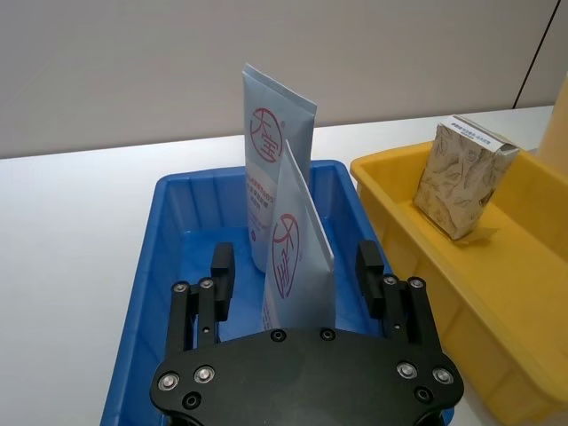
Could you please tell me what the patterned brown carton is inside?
The yellow bin.
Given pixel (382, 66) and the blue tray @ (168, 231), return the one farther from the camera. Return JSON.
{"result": "pixel (382, 66)"}
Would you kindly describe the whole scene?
A black two-fingered gripper reaches over a blue bin holding two pale, upright packages with red oval logos. To the right, a yellow bin holds a small box with a brown pattern. Both bins sit on a white surface in front of a plain, light-coloured wall.
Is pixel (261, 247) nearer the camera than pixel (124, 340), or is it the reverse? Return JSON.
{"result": "pixel (124, 340)"}
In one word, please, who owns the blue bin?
Unknown; I can't tell that from the photo.
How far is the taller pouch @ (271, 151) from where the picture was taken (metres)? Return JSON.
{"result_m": 0.245}
